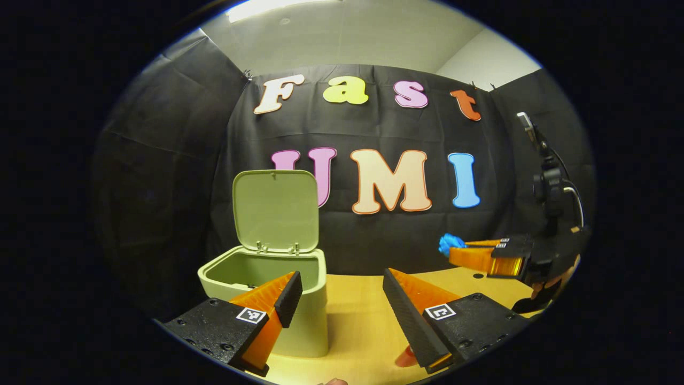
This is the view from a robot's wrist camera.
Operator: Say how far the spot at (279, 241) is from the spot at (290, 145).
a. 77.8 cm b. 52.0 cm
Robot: b
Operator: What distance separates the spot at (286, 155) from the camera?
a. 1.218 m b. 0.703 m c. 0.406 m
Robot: b
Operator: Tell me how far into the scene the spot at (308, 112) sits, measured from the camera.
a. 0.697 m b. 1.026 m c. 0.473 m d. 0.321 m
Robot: a
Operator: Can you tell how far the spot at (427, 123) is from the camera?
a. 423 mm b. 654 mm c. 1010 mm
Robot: b
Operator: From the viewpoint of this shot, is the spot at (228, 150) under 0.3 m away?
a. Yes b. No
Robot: b
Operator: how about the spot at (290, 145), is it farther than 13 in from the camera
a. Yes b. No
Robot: a
